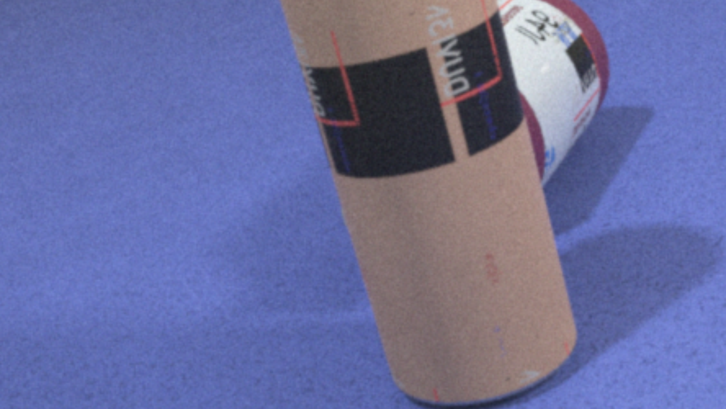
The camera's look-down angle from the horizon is 20 degrees.
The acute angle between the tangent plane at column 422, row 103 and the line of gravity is 0 degrees.
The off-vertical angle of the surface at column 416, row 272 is 0 degrees.
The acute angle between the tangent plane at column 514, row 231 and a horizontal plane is 90 degrees.
